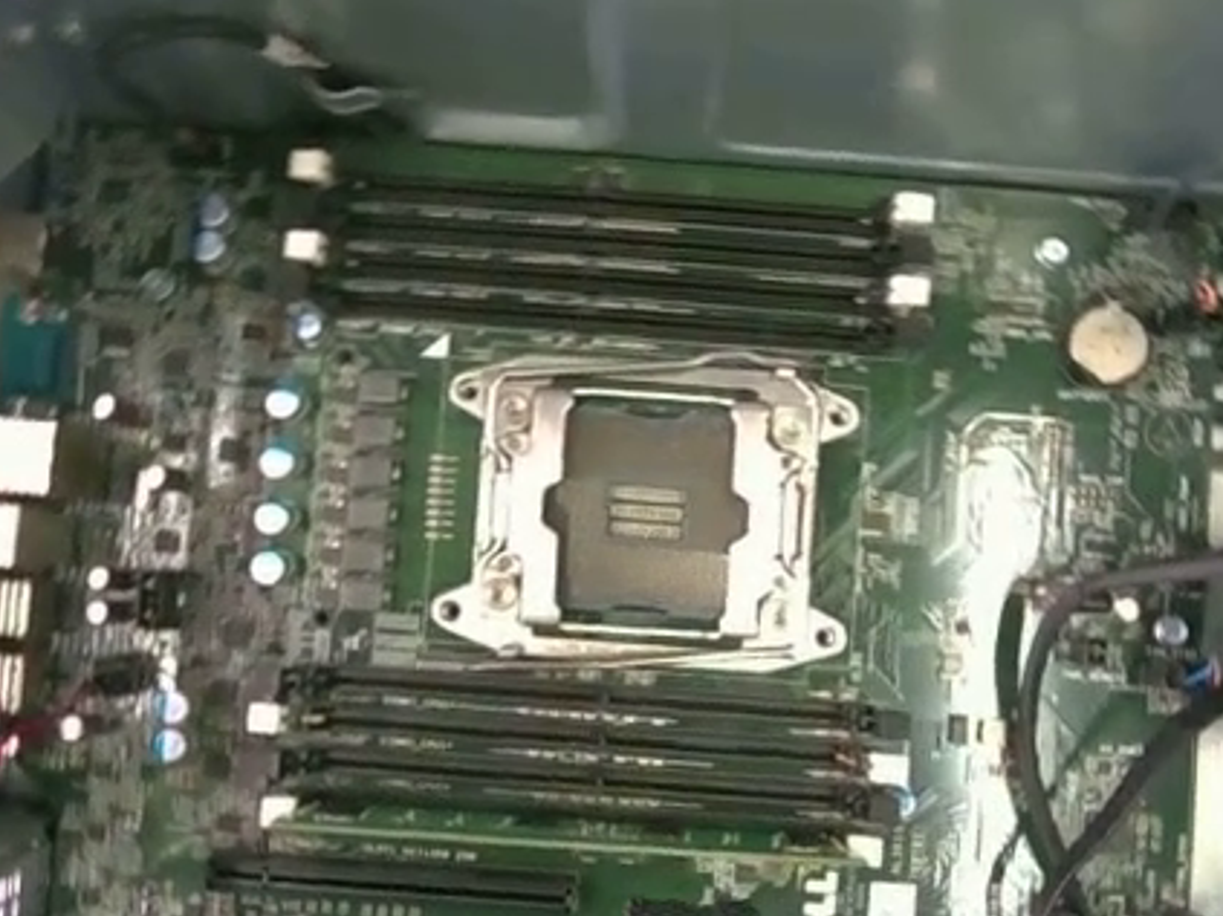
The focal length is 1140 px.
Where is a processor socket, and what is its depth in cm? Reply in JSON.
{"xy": [649, 489], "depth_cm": 28.8}
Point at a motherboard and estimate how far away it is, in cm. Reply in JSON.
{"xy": [559, 521], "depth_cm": 28.7}
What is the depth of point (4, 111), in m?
0.231
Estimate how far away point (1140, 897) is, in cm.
28.5
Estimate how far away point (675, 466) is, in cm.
28.8
